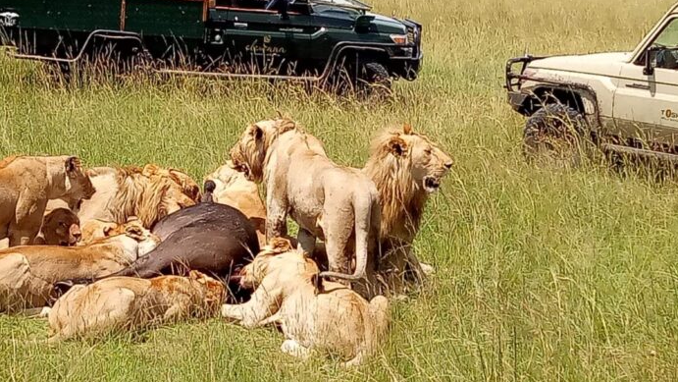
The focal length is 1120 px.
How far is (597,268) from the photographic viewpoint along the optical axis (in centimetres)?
630

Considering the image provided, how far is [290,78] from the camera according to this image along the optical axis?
39.2 feet

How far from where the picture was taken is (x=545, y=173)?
861cm

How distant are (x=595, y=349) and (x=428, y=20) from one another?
16.8 meters

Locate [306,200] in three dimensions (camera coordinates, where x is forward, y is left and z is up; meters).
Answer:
(6.17, 0.18, -0.05)

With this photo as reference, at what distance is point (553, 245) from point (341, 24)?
637 centimetres

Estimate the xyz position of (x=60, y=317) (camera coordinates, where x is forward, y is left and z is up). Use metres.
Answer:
(5.32, 1.34, -0.61)

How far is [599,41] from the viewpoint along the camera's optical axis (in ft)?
61.2

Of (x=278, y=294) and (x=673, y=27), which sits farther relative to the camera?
(x=673, y=27)

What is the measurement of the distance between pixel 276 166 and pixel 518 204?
1.94 meters

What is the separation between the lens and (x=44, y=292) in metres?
5.71

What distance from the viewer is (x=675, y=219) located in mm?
7329

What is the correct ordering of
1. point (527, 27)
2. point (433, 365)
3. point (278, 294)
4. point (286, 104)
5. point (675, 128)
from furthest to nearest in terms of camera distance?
1. point (527, 27)
2. point (286, 104)
3. point (675, 128)
4. point (278, 294)
5. point (433, 365)

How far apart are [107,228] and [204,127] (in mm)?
3191

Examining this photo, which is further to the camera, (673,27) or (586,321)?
(673,27)

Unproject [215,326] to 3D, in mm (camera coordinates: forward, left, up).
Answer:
(5506, 612, -670)

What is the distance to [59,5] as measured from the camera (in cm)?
1167

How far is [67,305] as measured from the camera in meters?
5.32

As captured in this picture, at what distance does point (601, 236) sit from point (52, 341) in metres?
3.55

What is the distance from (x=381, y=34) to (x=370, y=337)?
7947 millimetres

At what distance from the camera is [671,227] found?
720cm

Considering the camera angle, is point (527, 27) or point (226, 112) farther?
point (527, 27)

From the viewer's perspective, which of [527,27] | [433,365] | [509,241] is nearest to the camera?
[433,365]
